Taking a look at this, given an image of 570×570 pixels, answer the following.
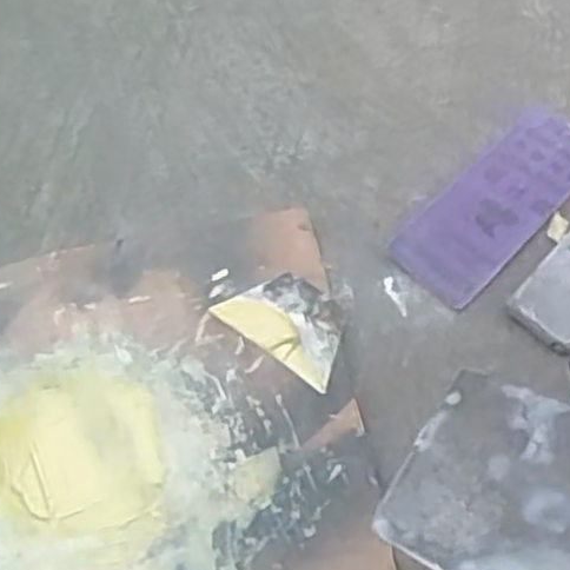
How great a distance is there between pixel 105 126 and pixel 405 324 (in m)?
0.408

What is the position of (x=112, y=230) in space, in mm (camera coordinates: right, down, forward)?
(-180, -57, 905)

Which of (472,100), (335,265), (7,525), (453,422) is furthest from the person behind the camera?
(472,100)

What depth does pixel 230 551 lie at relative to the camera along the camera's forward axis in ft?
2.427

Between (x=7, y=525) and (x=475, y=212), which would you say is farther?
(x=475, y=212)

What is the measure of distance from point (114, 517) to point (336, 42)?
1.968ft

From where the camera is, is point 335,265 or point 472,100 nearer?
point 335,265

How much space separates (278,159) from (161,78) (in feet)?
0.597

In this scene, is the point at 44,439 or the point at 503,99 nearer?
the point at 44,439

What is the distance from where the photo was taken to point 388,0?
3.455ft

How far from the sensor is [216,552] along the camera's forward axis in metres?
0.739

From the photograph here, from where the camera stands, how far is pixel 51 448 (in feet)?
2.583

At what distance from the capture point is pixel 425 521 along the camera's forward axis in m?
0.371

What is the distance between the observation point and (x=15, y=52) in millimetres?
1037

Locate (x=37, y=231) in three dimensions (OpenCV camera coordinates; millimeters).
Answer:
(-259, -56, 903)

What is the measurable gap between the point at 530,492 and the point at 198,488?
467 millimetres

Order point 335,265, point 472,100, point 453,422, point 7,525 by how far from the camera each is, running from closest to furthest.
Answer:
point 453,422 → point 7,525 → point 335,265 → point 472,100

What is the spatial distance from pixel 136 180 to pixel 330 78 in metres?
0.254

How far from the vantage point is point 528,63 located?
1006 mm

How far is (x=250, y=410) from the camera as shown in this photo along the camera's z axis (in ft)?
2.611

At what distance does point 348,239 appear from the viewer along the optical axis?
897 mm

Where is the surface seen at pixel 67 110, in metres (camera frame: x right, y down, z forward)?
(-0.248, -0.199, 0.995)

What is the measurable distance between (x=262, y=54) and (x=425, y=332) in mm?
404
